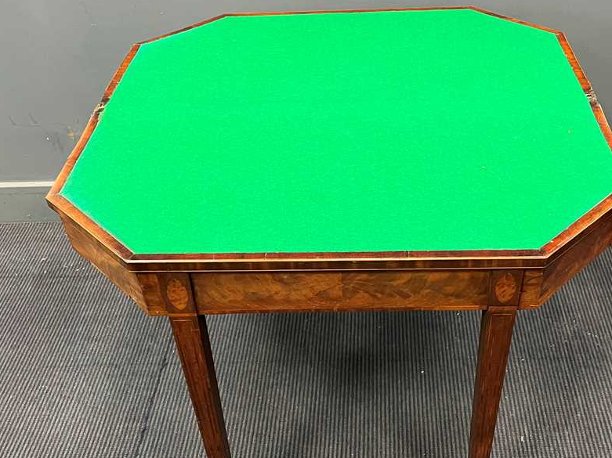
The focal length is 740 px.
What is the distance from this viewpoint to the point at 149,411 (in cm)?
181

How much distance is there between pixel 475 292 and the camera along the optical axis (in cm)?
108

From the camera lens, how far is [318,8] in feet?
6.38

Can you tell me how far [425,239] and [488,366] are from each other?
30cm

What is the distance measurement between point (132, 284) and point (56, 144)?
51.0 inches

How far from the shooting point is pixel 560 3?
6.24 ft

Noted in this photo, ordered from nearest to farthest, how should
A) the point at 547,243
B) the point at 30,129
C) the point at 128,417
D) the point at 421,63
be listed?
1. the point at 547,243
2. the point at 421,63
3. the point at 128,417
4. the point at 30,129

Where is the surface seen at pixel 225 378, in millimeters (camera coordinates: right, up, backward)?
(-202, -378, -1879)

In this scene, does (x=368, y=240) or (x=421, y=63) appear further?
(x=421, y=63)

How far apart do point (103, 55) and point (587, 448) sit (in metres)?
1.61

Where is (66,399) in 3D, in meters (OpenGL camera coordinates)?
(-0.59, -0.42, -1.86)

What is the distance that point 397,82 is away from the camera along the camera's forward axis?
55.0 inches

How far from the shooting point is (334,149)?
124 centimetres

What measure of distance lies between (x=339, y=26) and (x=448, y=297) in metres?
0.77

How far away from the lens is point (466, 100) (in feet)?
4.37

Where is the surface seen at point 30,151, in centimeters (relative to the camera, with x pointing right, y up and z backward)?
(-83, 23, -231)

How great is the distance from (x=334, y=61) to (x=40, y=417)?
3.62ft

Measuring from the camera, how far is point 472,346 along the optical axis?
1.89 meters

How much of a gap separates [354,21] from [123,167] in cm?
66

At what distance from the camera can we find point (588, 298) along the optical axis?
1991 millimetres

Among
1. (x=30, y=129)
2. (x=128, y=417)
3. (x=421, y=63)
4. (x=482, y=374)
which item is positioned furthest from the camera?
(x=30, y=129)

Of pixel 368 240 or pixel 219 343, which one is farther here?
pixel 219 343
